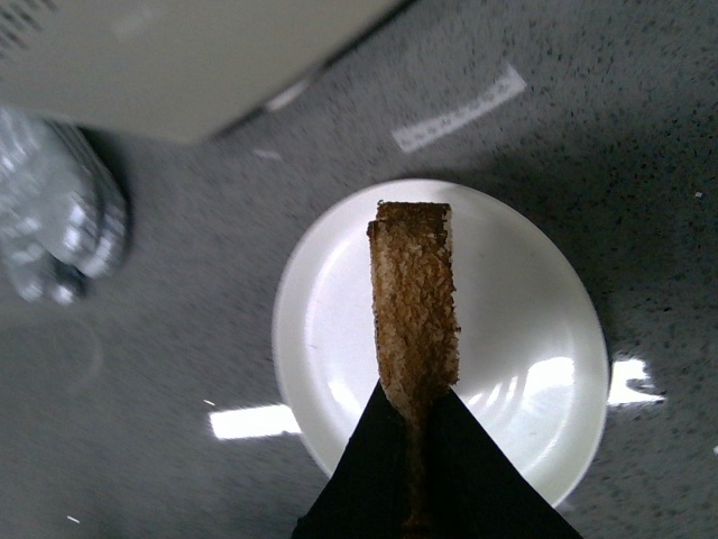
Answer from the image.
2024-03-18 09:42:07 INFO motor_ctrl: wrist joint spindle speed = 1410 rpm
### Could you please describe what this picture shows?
A dark gripper holds a browned piece of what looks like toast above a white plate on a speckled grey countertop.

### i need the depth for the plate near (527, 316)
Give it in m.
0.213 meters.

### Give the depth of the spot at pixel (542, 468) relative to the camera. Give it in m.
0.203 meters.

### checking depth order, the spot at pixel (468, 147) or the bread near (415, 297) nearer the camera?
The bread near (415, 297).

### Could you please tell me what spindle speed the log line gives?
1410 rpm

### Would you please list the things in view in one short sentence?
There is a toasted piece of bread, a white plate, dark gripper fingers, a speckled grey surface, a beige object at the top and a shiny clear object at the left.

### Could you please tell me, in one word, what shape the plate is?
Round

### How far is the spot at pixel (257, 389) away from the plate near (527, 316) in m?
0.201 meters.

